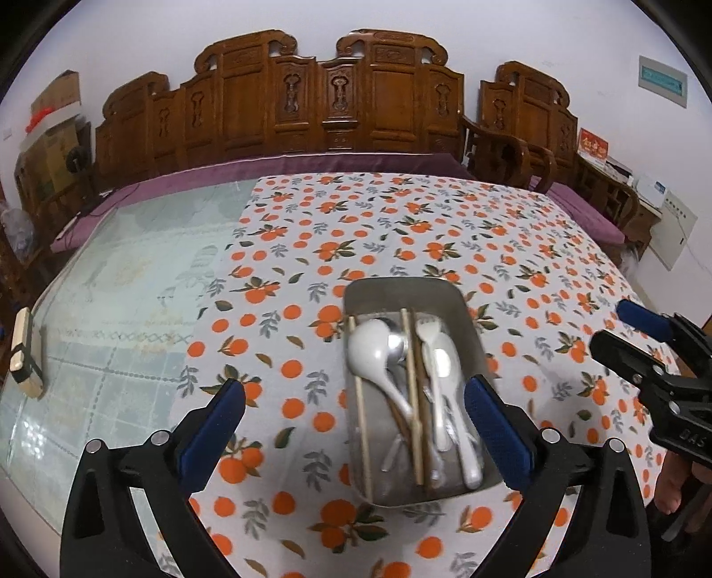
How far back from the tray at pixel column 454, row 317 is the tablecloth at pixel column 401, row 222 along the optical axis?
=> roughly 17.1 centimetres
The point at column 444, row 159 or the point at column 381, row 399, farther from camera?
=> the point at column 444, row 159
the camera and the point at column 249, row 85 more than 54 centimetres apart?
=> yes
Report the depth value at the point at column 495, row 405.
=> roughly 8.6 centimetres
